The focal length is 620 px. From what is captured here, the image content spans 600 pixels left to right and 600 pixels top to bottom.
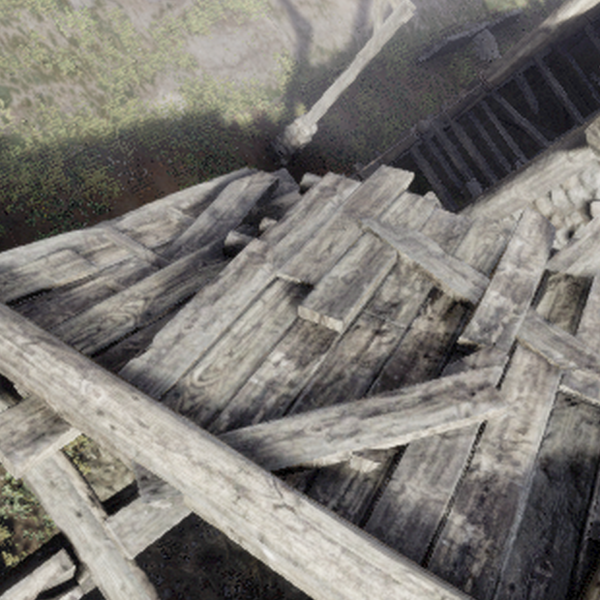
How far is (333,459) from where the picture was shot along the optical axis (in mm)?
3897

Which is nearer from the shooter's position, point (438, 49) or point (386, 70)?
point (386, 70)

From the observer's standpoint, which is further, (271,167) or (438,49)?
(438,49)

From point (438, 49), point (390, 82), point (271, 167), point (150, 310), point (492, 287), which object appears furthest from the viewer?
point (438, 49)

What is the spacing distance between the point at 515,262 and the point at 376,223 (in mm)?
1292

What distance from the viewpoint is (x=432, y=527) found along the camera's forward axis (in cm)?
363

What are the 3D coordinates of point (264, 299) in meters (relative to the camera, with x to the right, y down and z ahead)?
(-0.32, 0.03, 5.20)

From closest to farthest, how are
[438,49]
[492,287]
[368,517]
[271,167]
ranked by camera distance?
1. [368,517]
2. [492,287]
3. [271,167]
4. [438,49]

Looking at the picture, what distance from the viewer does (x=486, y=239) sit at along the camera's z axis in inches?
251

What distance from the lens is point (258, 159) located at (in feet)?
59.0

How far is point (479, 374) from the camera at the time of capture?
455cm

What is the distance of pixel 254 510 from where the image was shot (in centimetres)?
332

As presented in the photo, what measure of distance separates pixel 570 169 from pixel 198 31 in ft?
41.4

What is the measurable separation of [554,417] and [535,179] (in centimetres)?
598

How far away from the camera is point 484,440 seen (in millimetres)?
4282

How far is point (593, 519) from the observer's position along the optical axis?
3.89m

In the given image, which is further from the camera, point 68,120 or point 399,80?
point 399,80

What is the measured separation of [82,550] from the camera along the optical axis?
4519 mm

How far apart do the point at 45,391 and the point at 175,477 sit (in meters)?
1.17

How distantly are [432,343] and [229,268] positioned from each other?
178cm

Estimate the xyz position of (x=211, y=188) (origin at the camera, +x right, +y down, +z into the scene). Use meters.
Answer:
(-1.07, -1.22, 7.55)

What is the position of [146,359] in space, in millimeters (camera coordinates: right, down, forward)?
(-1120, 438, 4385)

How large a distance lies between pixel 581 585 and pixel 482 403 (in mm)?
1314
